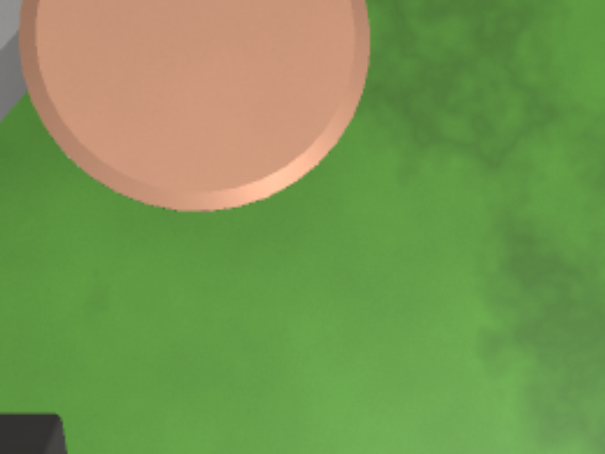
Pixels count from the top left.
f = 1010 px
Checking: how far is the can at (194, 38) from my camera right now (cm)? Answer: Close to 21.0 cm.
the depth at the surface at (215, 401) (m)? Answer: It's about 0.324 m away.
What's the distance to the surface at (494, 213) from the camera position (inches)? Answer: Around 13.0 in.
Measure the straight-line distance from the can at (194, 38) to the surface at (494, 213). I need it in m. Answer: I'd say 0.153 m.
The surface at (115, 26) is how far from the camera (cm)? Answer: 20.9 cm or so.
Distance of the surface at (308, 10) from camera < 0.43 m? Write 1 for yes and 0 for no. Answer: 1
